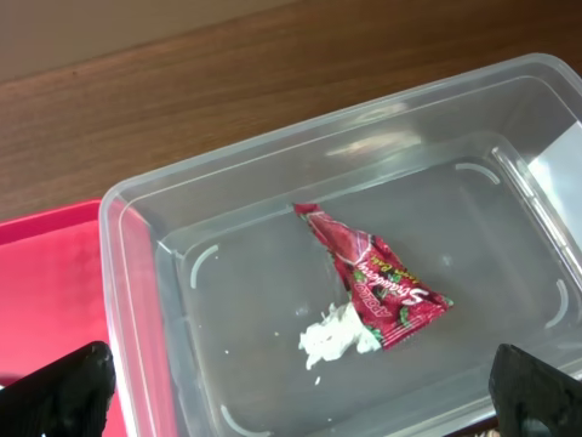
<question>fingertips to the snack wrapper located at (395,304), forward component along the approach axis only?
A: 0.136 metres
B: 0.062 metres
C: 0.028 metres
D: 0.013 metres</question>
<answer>A</answer>
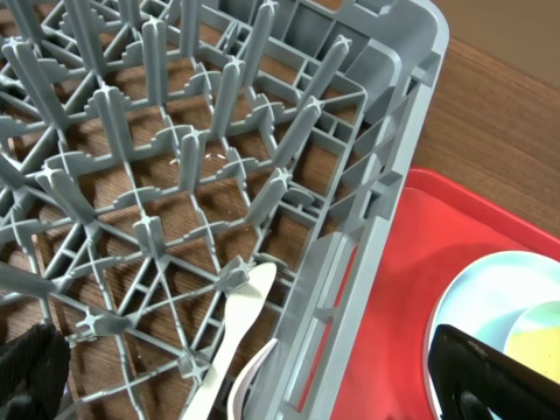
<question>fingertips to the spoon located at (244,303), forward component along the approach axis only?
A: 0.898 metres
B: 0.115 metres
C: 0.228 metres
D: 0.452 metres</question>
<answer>B</answer>
